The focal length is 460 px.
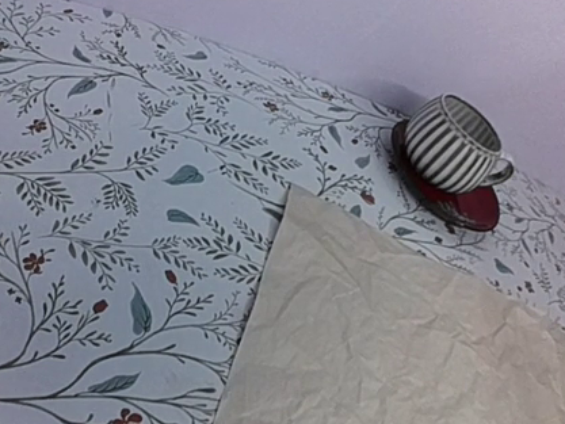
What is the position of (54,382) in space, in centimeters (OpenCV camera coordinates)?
(-11.7, 8.6, 20.5)

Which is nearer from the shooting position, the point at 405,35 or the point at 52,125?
the point at 52,125

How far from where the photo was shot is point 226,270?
30.1 centimetres

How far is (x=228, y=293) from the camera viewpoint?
290 mm

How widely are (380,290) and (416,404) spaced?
94mm

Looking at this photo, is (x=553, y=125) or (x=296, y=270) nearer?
(x=296, y=270)

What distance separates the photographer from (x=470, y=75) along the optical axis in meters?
0.52

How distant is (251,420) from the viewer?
0.793 ft

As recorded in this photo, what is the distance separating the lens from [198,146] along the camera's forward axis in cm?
35.9

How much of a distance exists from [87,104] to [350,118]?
278 millimetres

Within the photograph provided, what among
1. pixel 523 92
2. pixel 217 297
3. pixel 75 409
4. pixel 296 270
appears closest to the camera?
pixel 75 409

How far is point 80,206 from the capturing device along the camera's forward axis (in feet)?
0.91

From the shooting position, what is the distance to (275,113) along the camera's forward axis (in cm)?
43.5

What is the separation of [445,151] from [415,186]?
46mm

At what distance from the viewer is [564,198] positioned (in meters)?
0.70

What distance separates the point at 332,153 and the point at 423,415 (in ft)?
0.82

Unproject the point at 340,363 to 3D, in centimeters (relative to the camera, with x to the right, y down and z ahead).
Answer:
(3.9, 10.0, 29.3)

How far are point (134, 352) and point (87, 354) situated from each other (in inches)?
1.05

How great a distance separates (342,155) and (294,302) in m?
0.19

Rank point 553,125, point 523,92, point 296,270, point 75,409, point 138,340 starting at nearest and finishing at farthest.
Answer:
point 75,409 → point 138,340 → point 296,270 → point 523,92 → point 553,125

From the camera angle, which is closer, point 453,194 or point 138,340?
point 138,340

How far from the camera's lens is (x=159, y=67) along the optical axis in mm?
401

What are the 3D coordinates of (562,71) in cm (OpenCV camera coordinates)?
(36.8, -19.0, 51.4)
